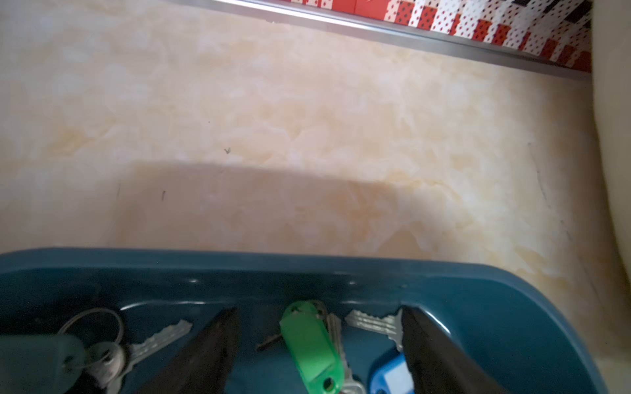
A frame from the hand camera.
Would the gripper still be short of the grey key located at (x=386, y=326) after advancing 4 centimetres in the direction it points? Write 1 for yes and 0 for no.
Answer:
0
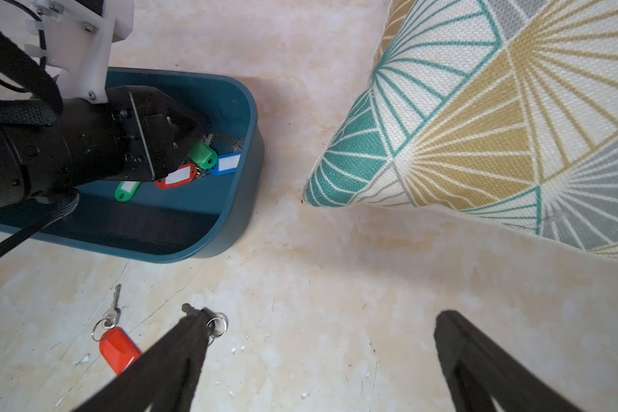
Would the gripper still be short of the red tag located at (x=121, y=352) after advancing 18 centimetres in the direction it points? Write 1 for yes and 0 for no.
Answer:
0
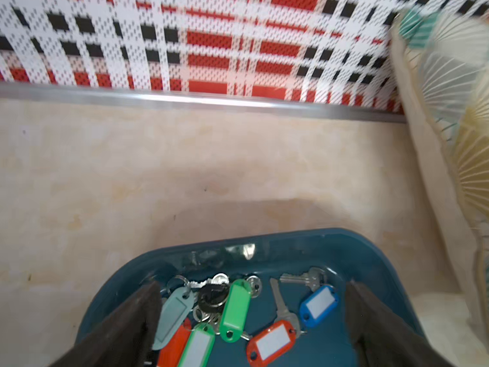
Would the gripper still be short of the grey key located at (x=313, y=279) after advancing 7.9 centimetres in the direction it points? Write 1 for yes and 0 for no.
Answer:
1
